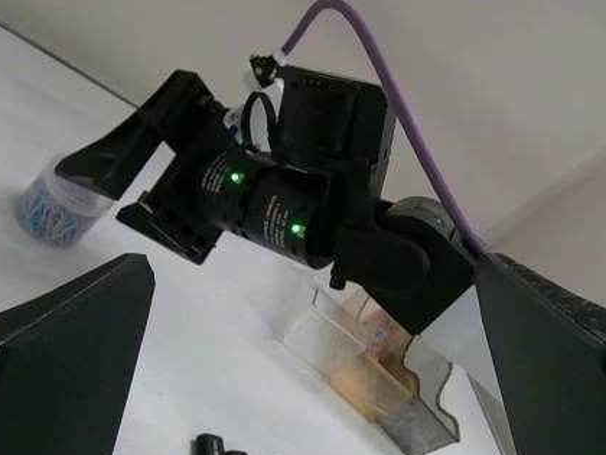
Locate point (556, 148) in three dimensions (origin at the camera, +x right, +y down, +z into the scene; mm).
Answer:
(413, -129, 892)

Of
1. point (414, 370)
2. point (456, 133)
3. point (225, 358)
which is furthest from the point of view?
point (456, 133)

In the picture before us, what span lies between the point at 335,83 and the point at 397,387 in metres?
0.393

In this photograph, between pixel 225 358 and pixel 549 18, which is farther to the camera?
pixel 549 18

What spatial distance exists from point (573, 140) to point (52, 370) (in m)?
0.936

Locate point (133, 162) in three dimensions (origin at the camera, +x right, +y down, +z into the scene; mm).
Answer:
(-112, -43, 378)

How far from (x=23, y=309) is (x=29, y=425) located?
0.023 meters

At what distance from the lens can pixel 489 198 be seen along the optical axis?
0.958m

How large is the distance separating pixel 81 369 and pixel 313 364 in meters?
0.528

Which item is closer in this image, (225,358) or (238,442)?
(238,442)

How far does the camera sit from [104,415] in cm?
12.0

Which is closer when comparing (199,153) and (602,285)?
(199,153)

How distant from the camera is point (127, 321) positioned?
132 mm

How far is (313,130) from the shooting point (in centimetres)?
32.5

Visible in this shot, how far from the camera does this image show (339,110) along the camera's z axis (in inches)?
12.55

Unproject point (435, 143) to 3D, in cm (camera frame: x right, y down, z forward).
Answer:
(20.1, -12.7, 84.6)

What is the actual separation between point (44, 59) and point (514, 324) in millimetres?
603

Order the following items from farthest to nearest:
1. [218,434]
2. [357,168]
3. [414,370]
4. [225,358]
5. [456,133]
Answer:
1. [456,133]
2. [414,370]
3. [225,358]
4. [218,434]
5. [357,168]

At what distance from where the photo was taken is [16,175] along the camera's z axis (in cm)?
47.5

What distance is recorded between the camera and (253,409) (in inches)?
20.22

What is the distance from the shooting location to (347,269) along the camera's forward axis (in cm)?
32.1

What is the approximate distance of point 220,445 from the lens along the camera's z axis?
1.458 ft

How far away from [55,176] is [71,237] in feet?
0.176
